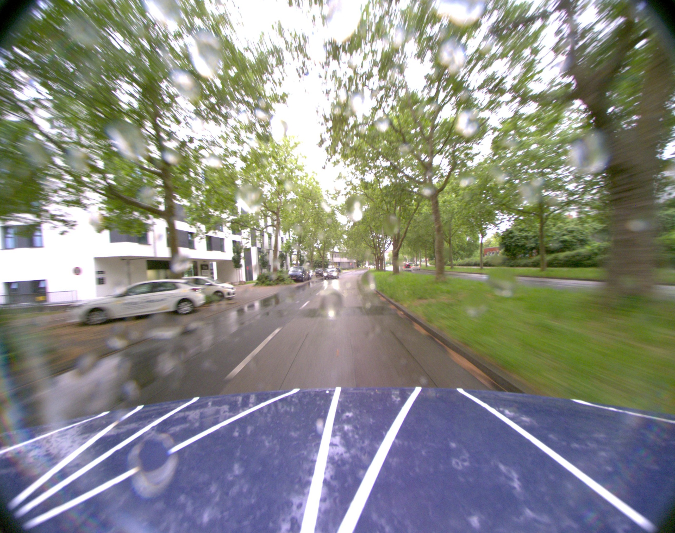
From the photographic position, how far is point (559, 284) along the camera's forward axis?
18.0 meters

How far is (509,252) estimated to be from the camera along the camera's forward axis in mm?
39415

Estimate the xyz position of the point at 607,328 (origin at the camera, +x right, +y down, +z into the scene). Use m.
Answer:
(4.96, 1.09, 4.37)

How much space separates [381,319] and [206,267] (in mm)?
34594

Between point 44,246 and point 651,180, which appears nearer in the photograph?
point 651,180

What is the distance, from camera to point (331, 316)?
26.8 ft

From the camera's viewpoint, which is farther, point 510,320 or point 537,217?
point 537,217

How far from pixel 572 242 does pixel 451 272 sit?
15.0 m

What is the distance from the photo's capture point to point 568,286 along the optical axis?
56.6 feet

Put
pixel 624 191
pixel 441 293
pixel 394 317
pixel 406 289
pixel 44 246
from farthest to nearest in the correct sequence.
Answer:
pixel 44 246 → pixel 406 289 → pixel 441 293 → pixel 394 317 → pixel 624 191

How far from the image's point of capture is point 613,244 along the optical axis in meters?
4.45

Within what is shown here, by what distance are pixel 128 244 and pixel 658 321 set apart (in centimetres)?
2996

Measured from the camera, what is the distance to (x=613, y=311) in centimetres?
439

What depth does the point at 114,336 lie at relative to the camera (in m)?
7.23

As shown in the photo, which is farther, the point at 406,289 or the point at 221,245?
the point at 221,245

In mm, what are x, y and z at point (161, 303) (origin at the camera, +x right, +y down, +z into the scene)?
(-6735, 1299, 9018)

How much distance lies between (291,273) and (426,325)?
24378 millimetres

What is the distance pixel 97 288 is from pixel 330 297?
22.6m

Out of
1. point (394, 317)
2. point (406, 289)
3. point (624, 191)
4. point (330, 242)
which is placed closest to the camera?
point (624, 191)

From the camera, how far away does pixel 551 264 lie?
92.2 ft

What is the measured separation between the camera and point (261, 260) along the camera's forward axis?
42426 millimetres

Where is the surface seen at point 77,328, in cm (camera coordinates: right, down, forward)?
(-933, 212, 848)

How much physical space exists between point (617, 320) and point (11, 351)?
10.8 meters
